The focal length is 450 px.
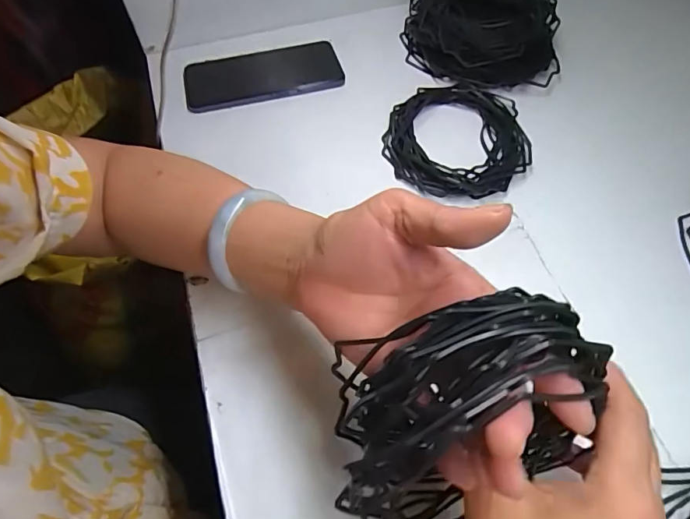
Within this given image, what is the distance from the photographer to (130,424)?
489 millimetres

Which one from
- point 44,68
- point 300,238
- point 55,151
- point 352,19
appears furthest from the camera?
point 44,68

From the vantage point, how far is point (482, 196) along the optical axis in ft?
1.325

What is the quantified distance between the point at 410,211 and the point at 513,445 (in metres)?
0.101

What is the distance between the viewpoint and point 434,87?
0.481 metres

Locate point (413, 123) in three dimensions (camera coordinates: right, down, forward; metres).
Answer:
(0.067, -0.133, 0.444)

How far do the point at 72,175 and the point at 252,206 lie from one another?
133 mm

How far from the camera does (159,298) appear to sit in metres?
0.718

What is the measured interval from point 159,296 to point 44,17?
44.3 centimetres

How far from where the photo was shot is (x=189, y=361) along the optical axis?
0.751 metres

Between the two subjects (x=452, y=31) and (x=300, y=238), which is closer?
(x=300, y=238)

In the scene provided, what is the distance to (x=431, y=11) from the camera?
47.8 cm

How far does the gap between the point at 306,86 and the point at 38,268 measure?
46.0cm

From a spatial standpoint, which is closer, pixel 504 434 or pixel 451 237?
pixel 504 434

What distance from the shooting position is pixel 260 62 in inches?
19.96

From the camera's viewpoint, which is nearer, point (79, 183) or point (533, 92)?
point (79, 183)

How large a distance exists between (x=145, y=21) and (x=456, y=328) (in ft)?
1.561

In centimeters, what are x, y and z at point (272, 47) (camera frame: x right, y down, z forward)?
(-8.1, -23.7, 51.2)

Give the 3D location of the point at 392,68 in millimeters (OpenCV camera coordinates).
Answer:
(53, -216, 515)

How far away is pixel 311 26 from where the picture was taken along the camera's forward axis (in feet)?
1.810

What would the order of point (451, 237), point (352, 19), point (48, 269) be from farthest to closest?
point (48, 269) > point (352, 19) > point (451, 237)

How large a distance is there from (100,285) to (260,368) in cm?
50.0

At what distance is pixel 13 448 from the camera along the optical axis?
26.3 cm
